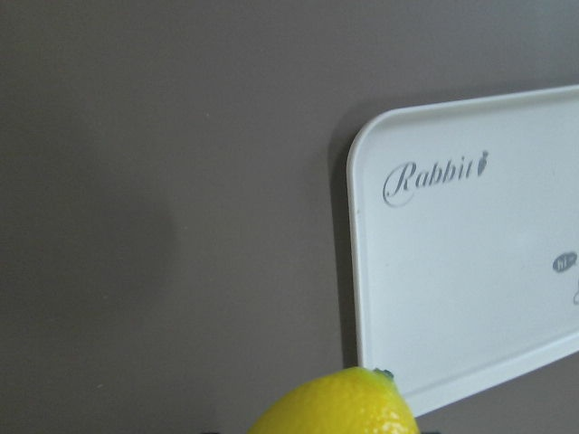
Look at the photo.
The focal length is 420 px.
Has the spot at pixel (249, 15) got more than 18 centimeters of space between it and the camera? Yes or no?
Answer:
Yes
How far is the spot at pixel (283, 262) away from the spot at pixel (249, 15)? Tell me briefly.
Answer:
About 14.4 centimeters.
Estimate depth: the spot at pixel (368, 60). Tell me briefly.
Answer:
It's 25.8 centimeters away.
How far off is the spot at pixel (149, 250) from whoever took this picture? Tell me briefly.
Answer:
It's about 23.7 centimeters away.
